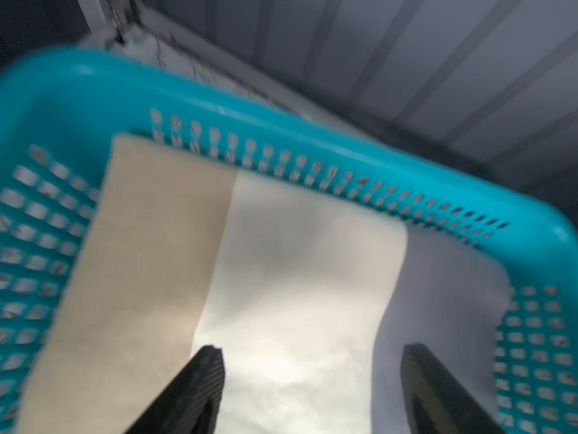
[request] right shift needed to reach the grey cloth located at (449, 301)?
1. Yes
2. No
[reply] 1
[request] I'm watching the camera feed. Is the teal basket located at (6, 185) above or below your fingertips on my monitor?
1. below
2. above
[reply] 2
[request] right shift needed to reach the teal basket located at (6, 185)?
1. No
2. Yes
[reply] 1
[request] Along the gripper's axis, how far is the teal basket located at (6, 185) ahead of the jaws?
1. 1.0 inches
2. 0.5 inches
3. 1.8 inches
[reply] 3
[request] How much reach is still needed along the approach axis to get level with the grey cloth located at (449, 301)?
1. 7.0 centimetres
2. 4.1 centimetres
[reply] 1
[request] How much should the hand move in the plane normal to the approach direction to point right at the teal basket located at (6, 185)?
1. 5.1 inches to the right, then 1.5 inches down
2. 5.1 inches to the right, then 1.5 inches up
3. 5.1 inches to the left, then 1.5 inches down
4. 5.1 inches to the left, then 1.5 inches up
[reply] 4
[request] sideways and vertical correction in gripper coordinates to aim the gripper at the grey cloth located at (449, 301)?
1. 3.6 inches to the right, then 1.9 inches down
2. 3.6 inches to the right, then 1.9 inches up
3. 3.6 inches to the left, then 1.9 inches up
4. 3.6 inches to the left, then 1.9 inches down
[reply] 1
